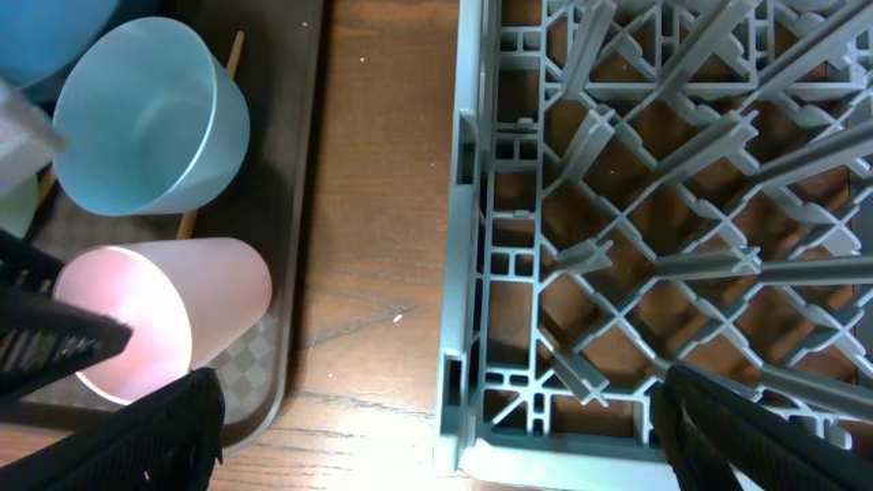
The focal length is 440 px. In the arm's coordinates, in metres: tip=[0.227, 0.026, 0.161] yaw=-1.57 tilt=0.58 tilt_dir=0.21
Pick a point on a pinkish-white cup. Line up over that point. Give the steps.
Pinkish-white cup: at (183, 288)
Going straight down, the gripper lands at: (459, 361)
Gap right in the picture ≈ -0.124 m
Gap up in the picture ≈ 0.028 m
Picture right, in the arm's axes = (cos(yaw), sin(yaw)) = (cos(-1.57), sin(-1.57)) = (0.001, -1.000)
Picture up, in the arm's axes = (-sin(yaw), cos(yaw)) = (1.000, 0.001)
Move = gap right · picture right + gap up · picture up = -0.124 · (0.001, -1.000) + 0.028 · (1.000, 0.001) = (0.028, 0.124) m
Goal = tip + move = (0.227, 0.026) + (0.028, 0.124) = (0.255, 0.150) m
Distance to move = √(0.028² + 0.124²) = 0.127 m
Lined up before the move (within 0.02 m)? 0.127 ≥ 0.02, so no
